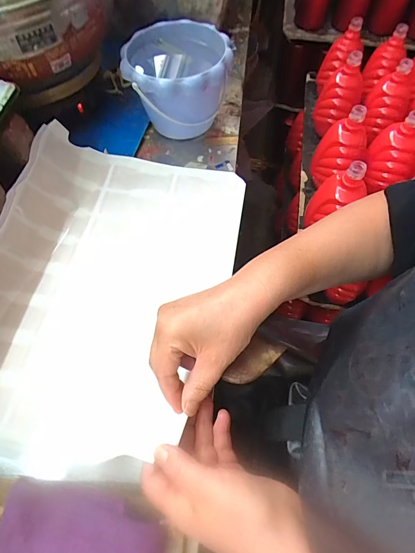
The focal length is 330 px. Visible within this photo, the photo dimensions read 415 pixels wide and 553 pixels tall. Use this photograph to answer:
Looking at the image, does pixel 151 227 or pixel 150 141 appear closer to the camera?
pixel 151 227

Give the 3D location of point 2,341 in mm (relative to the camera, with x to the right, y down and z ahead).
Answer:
(-236, 75, 379)

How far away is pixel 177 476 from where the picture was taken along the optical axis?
249 millimetres

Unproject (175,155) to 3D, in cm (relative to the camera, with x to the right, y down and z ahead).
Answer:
(-5.0, -19.2, 52.1)

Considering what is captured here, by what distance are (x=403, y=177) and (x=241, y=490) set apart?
2.077ft

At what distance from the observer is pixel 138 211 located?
468 mm

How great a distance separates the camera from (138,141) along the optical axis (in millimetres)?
534

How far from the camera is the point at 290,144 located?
1.007m

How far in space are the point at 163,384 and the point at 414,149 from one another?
61.3cm

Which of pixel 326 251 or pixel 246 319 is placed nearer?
pixel 246 319

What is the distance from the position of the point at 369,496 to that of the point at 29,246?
1.410 feet

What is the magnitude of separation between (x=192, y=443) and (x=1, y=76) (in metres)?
0.470

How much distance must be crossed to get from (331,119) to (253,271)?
61.4cm

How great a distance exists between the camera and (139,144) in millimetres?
536

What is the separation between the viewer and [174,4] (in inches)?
23.31

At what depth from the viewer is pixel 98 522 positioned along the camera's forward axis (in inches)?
10.07

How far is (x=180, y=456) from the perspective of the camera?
10.09 inches

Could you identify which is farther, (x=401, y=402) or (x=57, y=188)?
(x=57, y=188)

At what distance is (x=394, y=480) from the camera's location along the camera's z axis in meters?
0.181

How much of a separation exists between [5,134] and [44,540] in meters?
0.411

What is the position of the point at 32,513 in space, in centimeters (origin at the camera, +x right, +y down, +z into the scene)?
(-13.9, 18.9, 26.1)

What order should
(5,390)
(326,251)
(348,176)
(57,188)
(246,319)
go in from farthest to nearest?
(348,176) → (57,188) → (5,390) → (326,251) → (246,319)

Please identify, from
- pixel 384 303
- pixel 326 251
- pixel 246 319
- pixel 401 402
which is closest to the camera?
pixel 401 402
